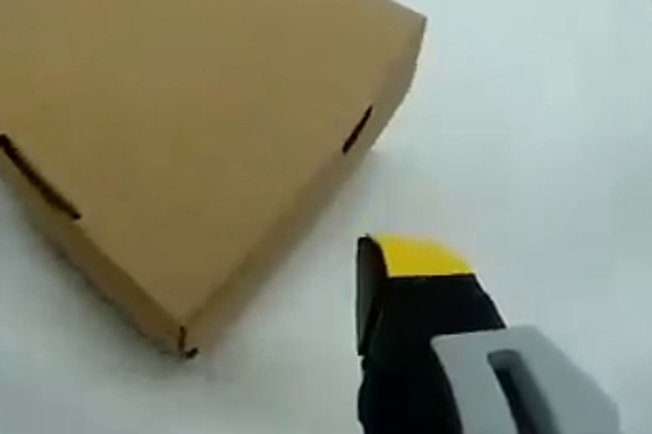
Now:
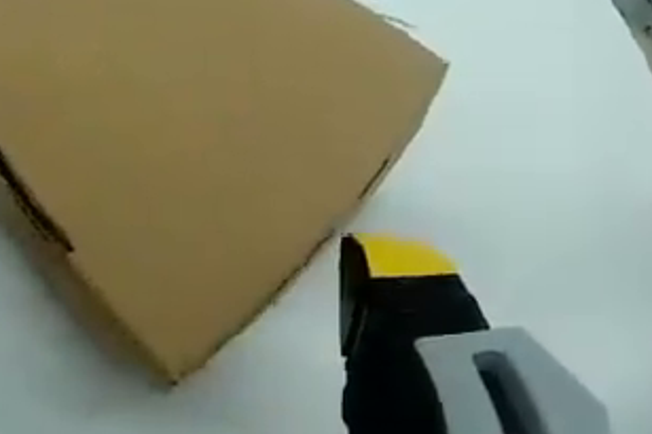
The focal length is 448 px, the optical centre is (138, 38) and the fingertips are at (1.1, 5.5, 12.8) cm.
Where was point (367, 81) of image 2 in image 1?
[340, 42]
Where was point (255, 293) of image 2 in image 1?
[250, 240]
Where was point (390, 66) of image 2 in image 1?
[370, 28]
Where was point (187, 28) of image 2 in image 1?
[168, 16]
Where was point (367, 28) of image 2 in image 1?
out of view
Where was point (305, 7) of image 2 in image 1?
out of view
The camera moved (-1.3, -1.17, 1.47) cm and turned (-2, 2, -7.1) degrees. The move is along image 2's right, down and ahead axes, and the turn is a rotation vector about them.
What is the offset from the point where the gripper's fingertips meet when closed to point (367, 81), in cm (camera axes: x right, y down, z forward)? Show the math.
Match in image 1: (340, 42)
Lens distortion: too large to triangulate
Estimated depth ≈ 14.0 cm
Right of the camera ≈ 7.9 cm
Down from the camera ≈ 1.5 cm
From the fingertips = (right, down, depth) - fingertips = (7.9, 1.5, 14.0) - (1.1, 5.5, 12.8) = (6.8, -4.0, 1.2) cm
Between the fingers? no
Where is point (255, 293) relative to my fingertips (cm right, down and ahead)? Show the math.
Match in image 1: (250, 240)
Lens distortion: too large to triangulate
Estimated depth ≈ 8.9 cm
Right of the camera ≈ 2.7 cm
Down from the camera ≈ 5.9 cm
From the fingertips = (right, down, depth) - fingertips = (2.7, 5.9, 8.9) - (1.1, 5.5, 12.8) = (1.6, 0.4, -3.9) cm
Between the fingers? maybe
